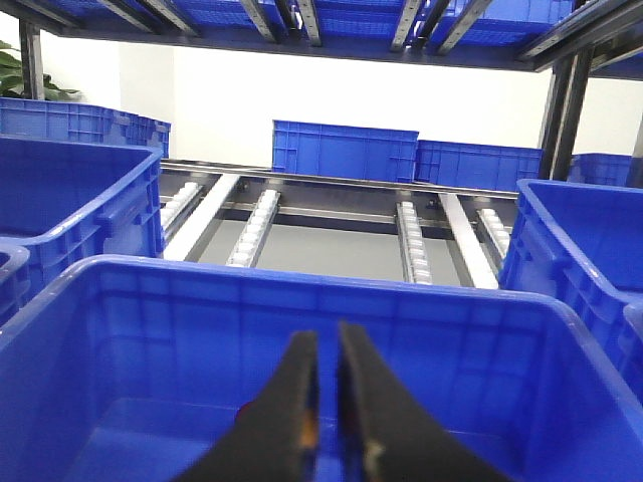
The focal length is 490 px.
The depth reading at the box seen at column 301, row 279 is 42.6 cm.
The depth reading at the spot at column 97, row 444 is 44.5 cm.
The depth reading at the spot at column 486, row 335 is 43.4 cm.
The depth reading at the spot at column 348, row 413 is 9.6 cm.
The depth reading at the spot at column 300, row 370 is 9.3 cm.
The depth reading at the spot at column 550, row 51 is 162.9 cm.
